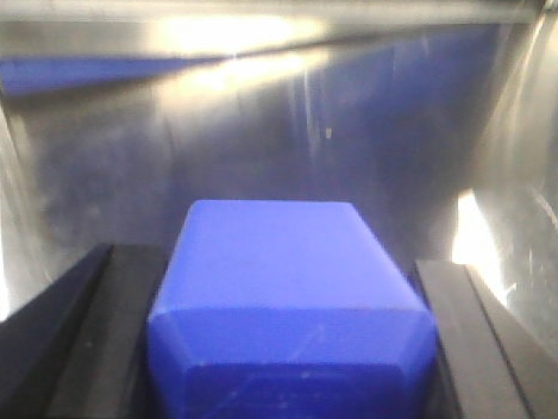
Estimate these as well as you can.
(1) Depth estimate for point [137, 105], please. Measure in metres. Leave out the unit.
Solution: 0.490
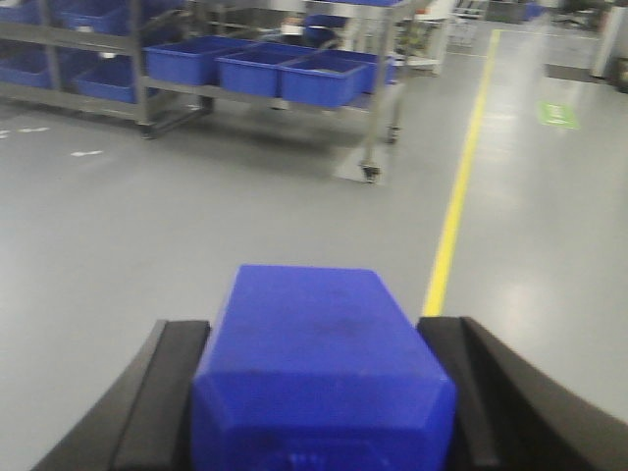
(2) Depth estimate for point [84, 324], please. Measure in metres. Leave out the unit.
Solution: 1.569
